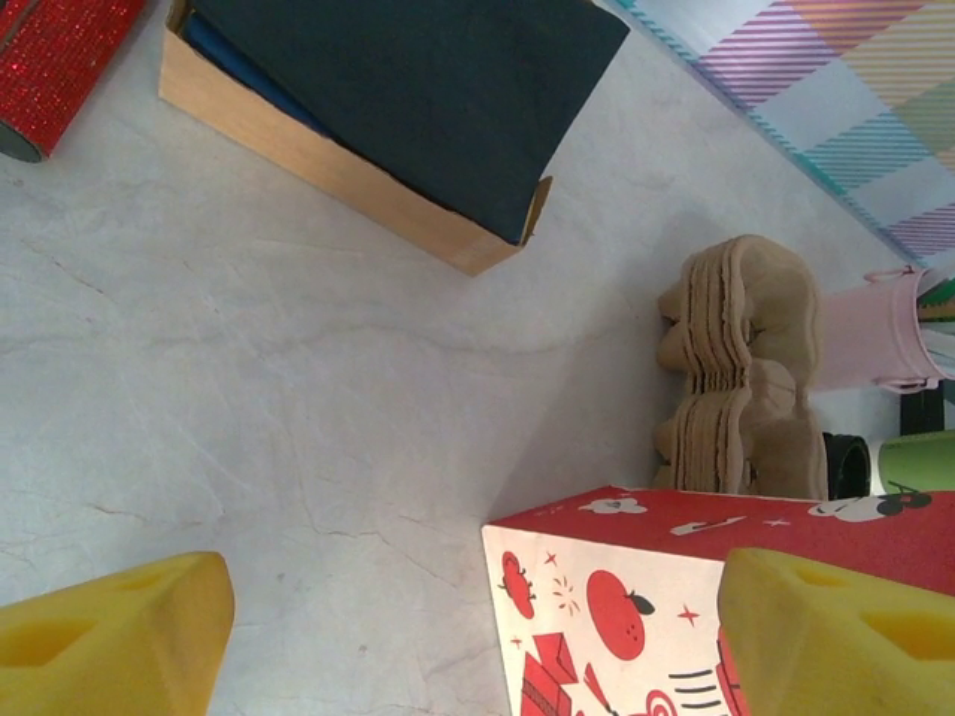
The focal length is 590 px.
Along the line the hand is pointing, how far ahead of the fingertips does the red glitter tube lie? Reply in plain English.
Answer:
In the pointing direction, the distance still to close between the jaws and the red glitter tube is 8.7 in.
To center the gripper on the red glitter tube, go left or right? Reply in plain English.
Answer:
For alignment with the red glitter tube, the direction of travel is left.
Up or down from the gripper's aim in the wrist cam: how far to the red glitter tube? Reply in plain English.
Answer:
In the gripper's own frame, the red glitter tube's up/down displacement from the approach line is 3.4 in up.
